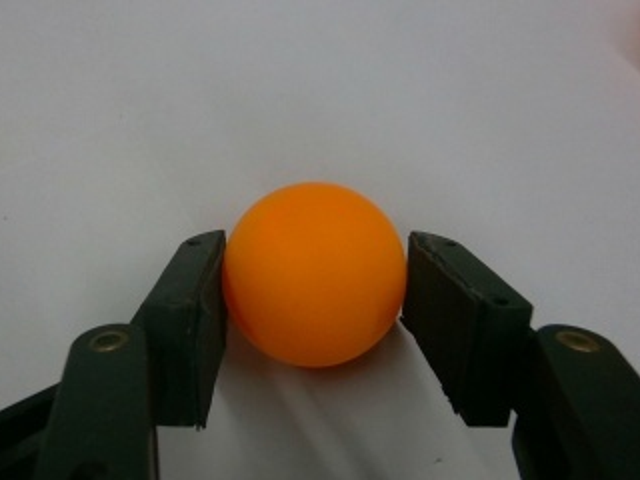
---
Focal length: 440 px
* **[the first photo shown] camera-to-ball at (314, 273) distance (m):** 0.080
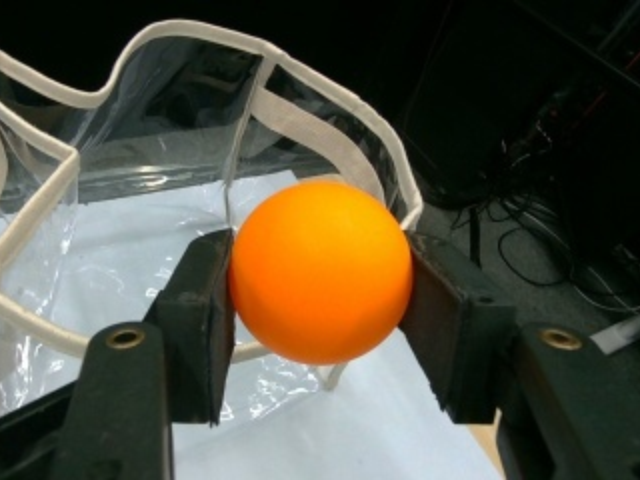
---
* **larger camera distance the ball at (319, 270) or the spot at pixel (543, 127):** spot at pixel (543, 127)
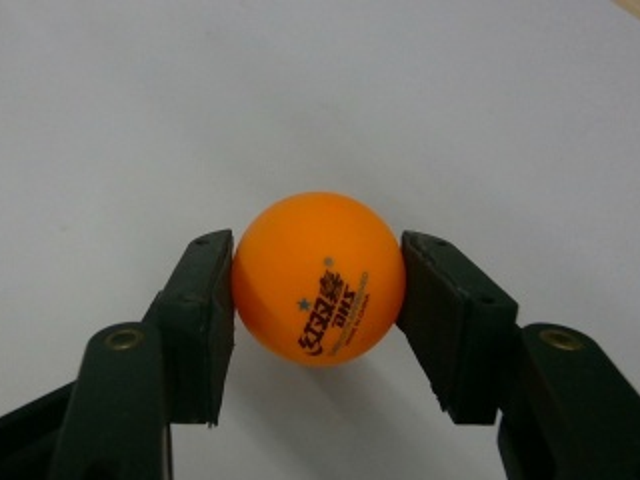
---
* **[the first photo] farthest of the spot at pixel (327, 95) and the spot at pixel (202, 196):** spot at pixel (327, 95)
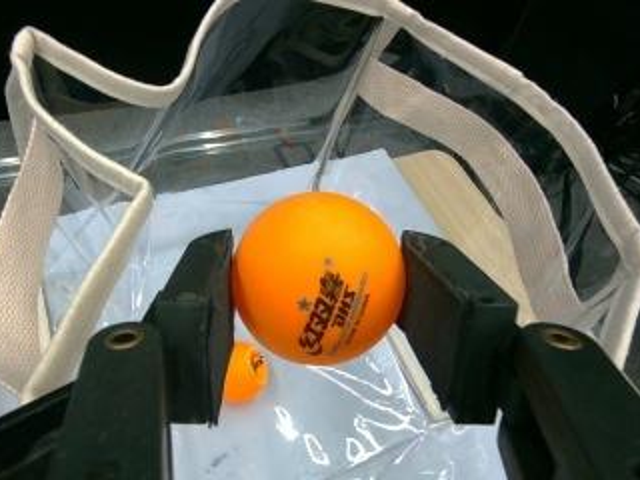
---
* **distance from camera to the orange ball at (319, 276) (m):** 0.079
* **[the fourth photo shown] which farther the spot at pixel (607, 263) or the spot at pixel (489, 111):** spot at pixel (489, 111)
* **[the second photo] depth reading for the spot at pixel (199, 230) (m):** 0.442
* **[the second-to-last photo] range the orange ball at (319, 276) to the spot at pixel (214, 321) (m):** 0.019
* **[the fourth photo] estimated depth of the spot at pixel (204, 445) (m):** 0.278
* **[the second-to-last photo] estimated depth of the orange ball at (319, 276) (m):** 0.073
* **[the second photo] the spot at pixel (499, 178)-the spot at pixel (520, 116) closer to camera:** spot at pixel (520, 116)
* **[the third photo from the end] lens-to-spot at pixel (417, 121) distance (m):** 1.600
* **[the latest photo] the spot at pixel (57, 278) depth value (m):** 0.312
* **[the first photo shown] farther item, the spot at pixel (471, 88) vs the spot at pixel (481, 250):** spot at pixel (471, 88)
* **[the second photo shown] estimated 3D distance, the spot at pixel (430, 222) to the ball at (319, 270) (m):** 1.573
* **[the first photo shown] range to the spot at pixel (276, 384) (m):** 0.107
